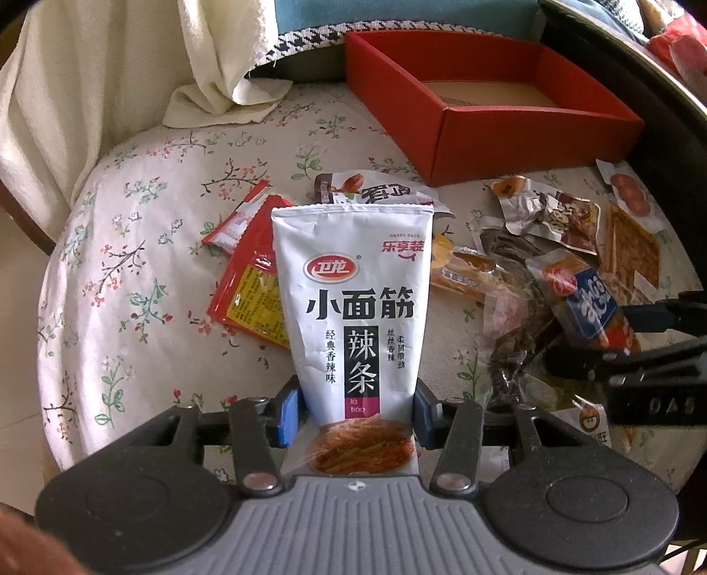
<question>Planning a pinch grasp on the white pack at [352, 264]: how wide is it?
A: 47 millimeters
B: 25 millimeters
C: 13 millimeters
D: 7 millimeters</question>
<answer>A</answer>
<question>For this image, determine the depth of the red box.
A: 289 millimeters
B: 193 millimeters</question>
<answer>B</answer>
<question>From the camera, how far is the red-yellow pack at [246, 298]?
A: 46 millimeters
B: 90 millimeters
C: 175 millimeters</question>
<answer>C</answer>
